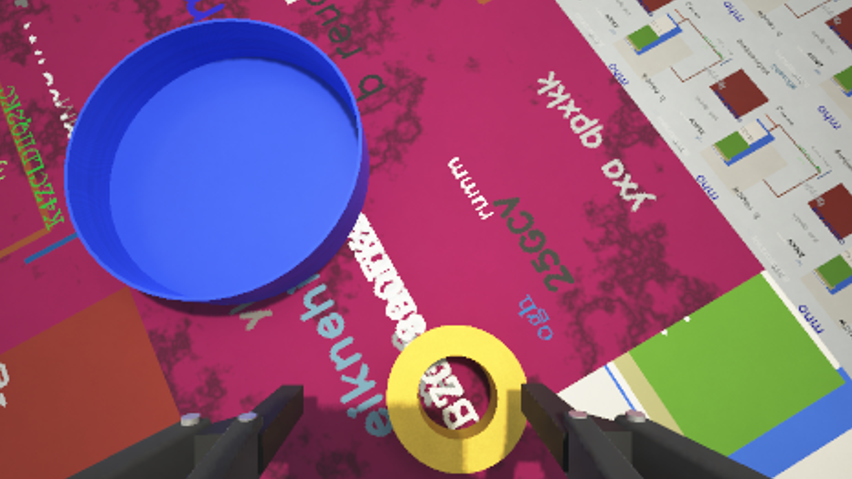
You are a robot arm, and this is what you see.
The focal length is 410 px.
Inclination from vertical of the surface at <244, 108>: 90°
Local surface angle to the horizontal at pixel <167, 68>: 88°
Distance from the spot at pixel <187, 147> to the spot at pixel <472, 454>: 7.9 in
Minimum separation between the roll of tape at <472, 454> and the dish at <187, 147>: 2.2 in
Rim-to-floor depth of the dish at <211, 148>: 0.9 in
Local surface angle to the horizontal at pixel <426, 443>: 1°
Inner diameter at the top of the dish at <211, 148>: 5.3 in
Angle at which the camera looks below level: 76°
